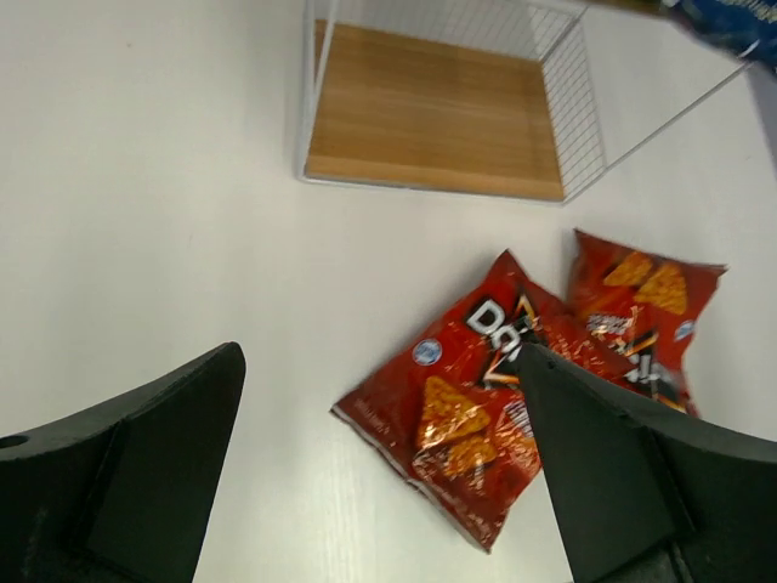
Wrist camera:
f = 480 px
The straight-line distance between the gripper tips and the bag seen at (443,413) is 26cm.
